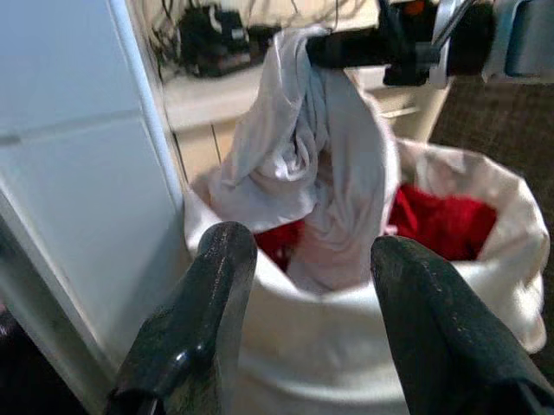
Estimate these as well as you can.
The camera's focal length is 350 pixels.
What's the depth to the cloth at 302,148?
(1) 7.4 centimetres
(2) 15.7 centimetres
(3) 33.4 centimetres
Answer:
3
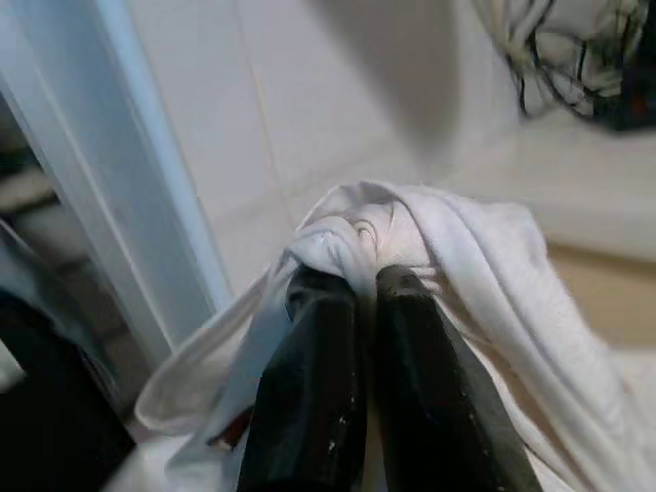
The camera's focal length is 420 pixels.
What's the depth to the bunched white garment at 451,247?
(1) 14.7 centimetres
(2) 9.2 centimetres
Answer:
2
